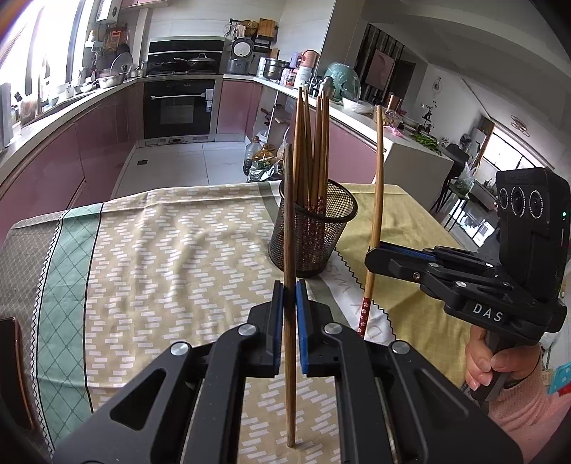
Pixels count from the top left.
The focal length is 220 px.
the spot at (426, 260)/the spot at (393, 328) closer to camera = The spot at (426, 260)
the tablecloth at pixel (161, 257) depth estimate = 24.0 cm
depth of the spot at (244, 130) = 233.5 cm
